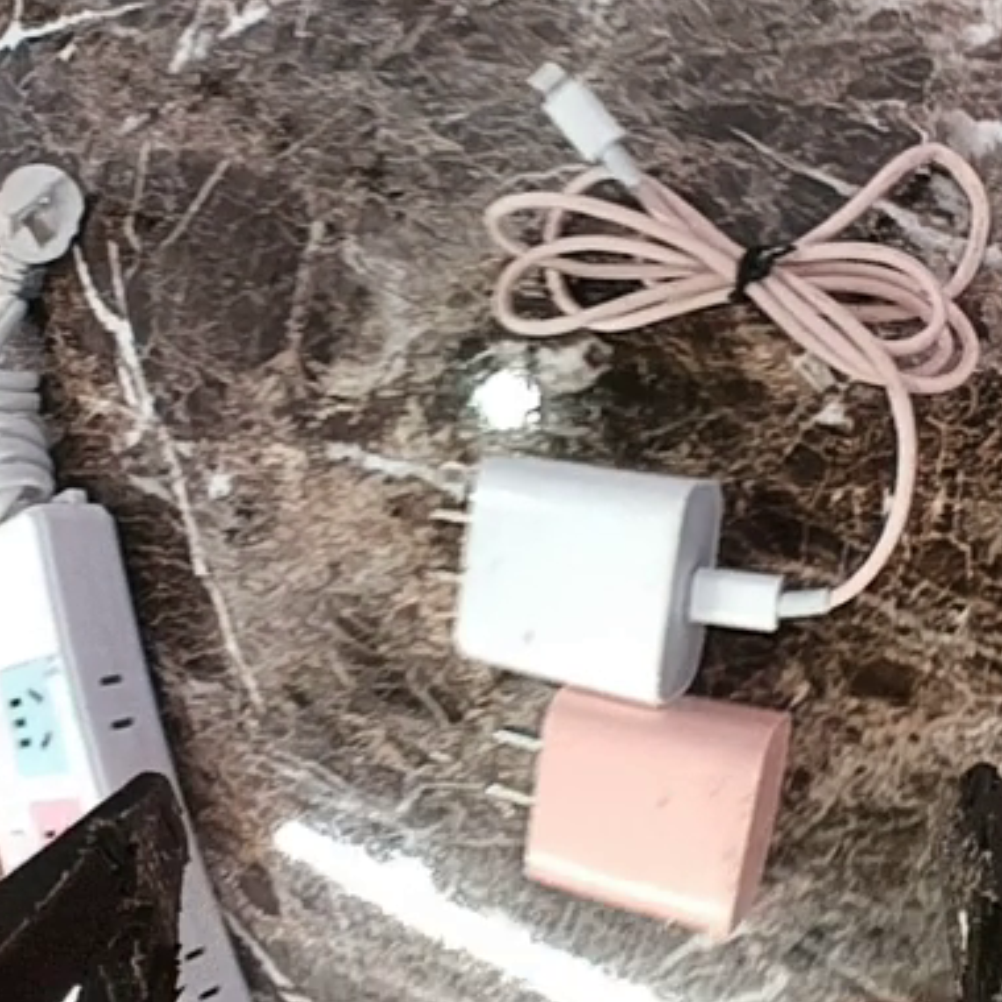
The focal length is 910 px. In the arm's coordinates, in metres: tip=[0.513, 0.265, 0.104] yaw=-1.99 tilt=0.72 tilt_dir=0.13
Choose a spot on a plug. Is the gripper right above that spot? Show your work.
Plug: at (591, 584)
Going straight down, the gripper lands at: (711, 719)
Error right in the picture ≈ -0.021 m
Error up in the picture ≈ 0.025 m
Picture right, in the arm's axes = (cos(yaw), sin(yaw)) = (cos(-1.99), sin(-1.99)) = (-0.407, -0.913)
Picture up, in the arm's axes = (-sin(yaw), cos(yaw)) = (0.913, -0.407)
Move = error right × picture right + error up × picture up = -0.021 × (-0.407, -0.913) + 0.025 × (0.913, -0.407) = (0.031, 0.009) m
Goal = tip + move = (0.513, 0.265) + (0.031, 0.009) = (0.544, 0.274) m
Length of the move = √(0.031² + 0.009²) = 0.032 m
Lined up (within 0.02 m)? 0.032 ≥ 0.02, so no
